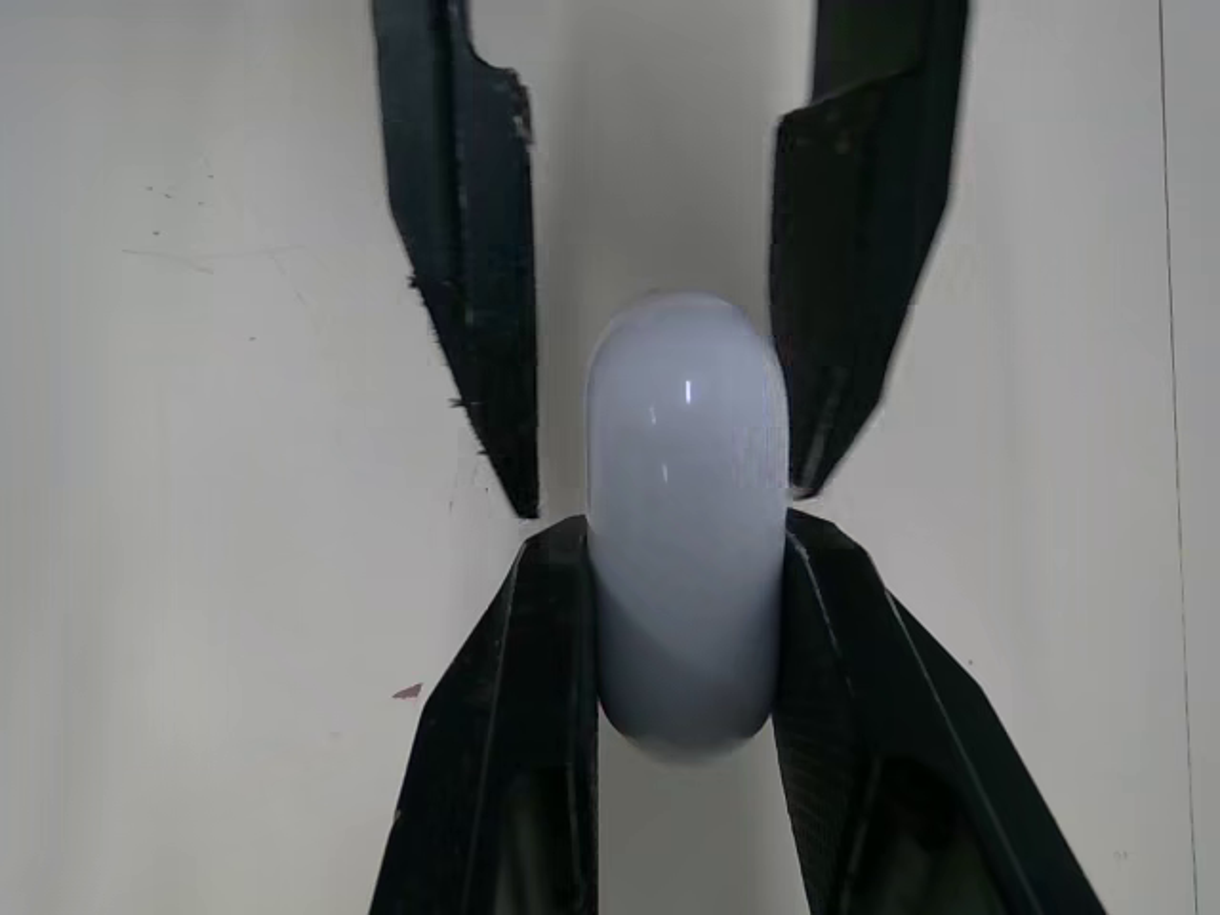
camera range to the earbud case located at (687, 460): 72 mm.
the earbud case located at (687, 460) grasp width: 20 mm.
